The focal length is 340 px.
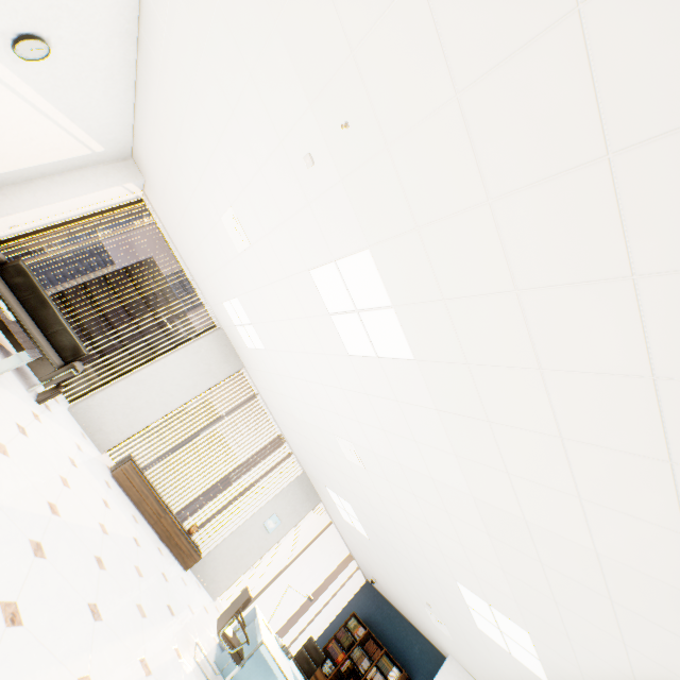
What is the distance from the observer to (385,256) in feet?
8.13

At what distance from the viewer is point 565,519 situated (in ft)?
8.00

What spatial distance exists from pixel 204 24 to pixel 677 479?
4.34m

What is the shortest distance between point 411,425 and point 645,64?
290cm

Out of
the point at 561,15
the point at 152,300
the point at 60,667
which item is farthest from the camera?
the point at 152,300

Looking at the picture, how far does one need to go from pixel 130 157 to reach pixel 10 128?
6.81ft

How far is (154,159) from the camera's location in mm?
5184

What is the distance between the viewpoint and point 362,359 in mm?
3475

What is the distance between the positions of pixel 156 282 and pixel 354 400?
6192 cm

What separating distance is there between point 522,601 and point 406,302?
343 centimetres

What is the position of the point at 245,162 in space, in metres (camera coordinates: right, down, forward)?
(-0.90, -1.70, 3.25)

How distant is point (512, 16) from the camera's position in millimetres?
1299

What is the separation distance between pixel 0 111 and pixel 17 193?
75.4 inches

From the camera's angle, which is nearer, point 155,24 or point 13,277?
point 155,24

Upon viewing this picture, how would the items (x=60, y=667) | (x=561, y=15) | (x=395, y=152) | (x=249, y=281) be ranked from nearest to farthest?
(x=561, y=15) → (x=395, y=152) → (x=60, y=667) → (x=249, y=281)

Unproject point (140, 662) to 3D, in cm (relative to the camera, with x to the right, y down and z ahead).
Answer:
(-179, 289, 305)

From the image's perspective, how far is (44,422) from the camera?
14.8 ft

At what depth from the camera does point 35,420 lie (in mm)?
4270

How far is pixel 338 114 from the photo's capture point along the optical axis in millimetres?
2148

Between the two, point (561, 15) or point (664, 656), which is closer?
point (561, 15)

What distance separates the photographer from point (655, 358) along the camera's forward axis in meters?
1.51

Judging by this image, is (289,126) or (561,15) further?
(289,126)

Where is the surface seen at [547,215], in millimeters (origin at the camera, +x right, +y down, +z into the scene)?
(946, -569, 1549)
